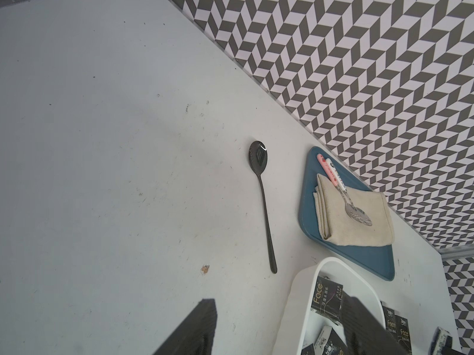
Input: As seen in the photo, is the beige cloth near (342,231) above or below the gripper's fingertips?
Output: above
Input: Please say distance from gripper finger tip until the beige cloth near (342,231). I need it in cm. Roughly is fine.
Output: around 36 cm
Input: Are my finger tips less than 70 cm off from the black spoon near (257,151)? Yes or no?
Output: yes
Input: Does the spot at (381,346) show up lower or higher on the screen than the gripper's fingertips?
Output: lower
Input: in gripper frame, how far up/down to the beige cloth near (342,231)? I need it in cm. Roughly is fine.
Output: 18 cm down
